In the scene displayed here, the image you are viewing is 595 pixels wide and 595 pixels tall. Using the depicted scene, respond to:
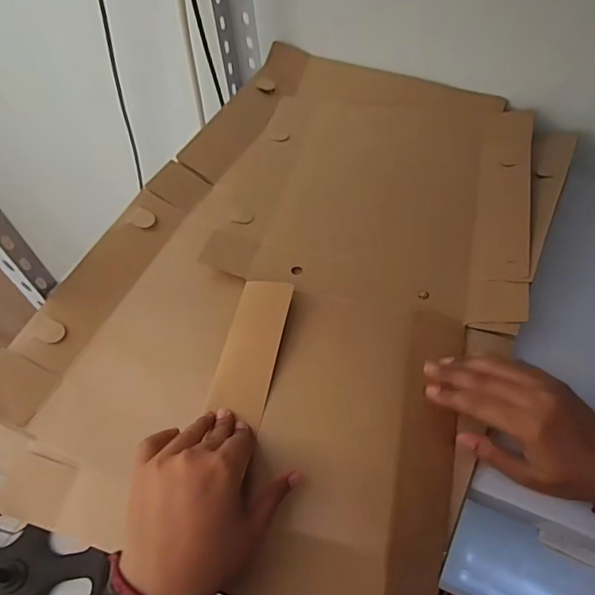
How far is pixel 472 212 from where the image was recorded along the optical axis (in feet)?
1.56

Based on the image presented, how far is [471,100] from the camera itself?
575mm

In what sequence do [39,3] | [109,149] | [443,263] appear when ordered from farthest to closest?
[109,149]
[39,3]
[443,263]

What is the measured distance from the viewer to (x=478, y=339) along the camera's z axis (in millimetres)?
377

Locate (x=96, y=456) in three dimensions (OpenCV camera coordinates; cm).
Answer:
(-16.0, 13.0, 36.4)

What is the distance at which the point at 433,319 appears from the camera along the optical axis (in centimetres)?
39.6

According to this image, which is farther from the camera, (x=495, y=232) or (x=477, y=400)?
(x=495, y=232)

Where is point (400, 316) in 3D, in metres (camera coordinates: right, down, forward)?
(0.091, 0.019, 0.396)

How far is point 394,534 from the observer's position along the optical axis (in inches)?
10.63

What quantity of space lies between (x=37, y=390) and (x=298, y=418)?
0.21 meters

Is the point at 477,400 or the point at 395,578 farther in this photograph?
the point at 477,400

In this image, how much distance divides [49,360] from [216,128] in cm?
31.7

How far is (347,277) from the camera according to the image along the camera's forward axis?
0.43 metres

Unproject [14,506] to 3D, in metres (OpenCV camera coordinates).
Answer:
(-0.215, 0.161, 0.343)

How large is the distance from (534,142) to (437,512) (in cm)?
43.5

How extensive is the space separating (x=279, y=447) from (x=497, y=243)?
282 mm

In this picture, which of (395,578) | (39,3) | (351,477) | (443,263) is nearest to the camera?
(395,578)

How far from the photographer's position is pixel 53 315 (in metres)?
0.41

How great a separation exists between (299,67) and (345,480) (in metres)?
0.52

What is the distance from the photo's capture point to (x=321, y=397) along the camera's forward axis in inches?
13.87

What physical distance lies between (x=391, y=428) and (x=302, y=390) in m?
0.08

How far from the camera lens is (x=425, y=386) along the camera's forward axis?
342 mm
